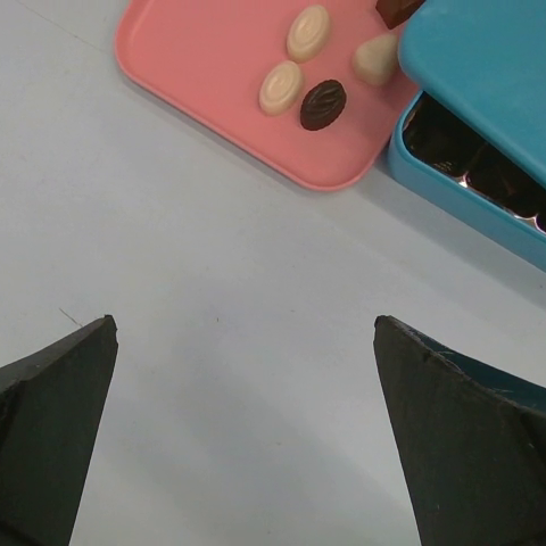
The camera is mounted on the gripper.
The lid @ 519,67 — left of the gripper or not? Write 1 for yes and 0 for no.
0
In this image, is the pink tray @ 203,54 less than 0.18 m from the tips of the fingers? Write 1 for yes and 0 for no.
0
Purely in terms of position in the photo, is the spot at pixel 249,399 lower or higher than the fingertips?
lower
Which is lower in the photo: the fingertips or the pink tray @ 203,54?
the fingertips
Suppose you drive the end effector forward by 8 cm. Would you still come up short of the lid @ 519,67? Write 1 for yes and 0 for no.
1
